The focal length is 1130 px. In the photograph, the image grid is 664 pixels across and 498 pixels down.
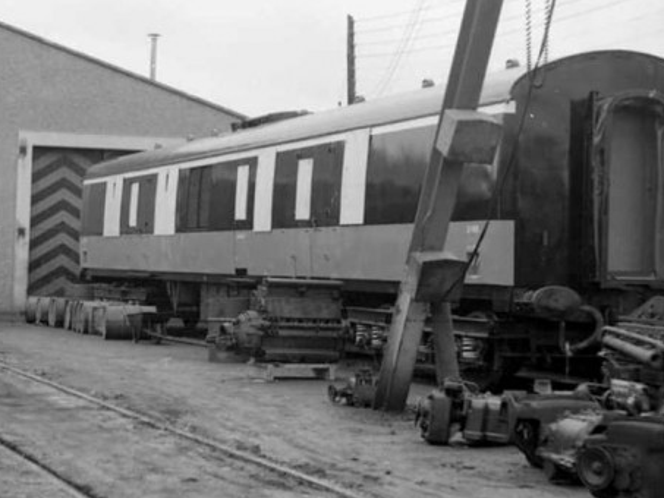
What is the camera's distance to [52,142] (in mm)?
28067

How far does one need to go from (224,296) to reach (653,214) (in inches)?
330

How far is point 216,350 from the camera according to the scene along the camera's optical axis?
1623 cm

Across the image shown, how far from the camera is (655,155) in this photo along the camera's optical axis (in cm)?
1288

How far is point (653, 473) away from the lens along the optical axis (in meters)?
7.06

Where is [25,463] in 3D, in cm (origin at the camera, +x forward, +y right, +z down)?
(781, -213, 150)

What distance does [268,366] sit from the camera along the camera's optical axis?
1411 centimetres

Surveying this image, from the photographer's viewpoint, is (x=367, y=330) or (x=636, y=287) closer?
(x=636, y=287)

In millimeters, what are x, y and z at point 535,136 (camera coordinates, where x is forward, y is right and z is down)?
(12380, 2227, -1229)

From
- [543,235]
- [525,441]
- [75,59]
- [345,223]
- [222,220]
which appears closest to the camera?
[525,441]

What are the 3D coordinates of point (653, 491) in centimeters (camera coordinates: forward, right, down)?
(706, 197, 149)

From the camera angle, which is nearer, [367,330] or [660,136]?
[660,136]

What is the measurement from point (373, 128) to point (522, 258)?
10.5 ft

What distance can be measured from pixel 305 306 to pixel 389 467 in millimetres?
6474

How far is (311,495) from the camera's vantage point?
7084 mm

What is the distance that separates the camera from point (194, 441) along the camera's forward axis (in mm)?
8956

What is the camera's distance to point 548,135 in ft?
40.8

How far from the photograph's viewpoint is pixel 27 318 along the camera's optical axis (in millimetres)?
25897

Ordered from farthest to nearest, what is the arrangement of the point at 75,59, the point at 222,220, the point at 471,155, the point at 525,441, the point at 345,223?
the point at 75,59 > the point at 222,220 > the point at 345,223 > the point at 471,155 > the point at 525,441

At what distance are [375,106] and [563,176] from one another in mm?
3242

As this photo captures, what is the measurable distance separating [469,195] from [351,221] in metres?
2.45

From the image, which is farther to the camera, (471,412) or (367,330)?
(367,330)

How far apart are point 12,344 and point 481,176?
937 cm
